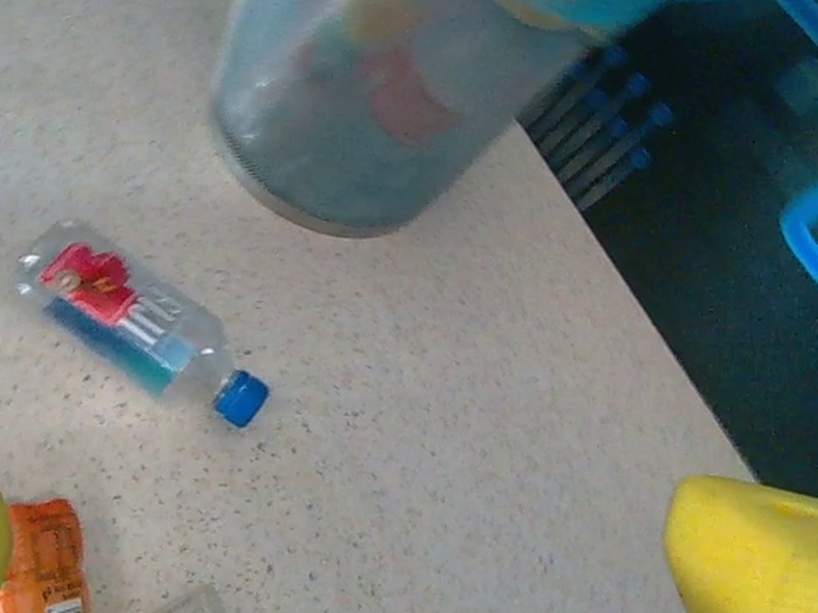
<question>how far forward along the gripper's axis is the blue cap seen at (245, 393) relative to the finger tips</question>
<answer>Approx. 24.7 cm.</answer>
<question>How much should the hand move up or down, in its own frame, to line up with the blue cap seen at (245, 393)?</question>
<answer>16.7 cm down.</answer>
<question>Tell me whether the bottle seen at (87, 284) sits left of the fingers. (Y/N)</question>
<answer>Y.</answer>
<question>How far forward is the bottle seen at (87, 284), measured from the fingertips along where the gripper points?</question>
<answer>Approx. 26.0 cm.</answer>
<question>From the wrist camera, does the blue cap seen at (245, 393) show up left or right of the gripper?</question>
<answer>Left.</answer>
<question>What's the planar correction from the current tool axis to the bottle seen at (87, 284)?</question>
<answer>13.6 cm left; 10.2 cm down.</answer>
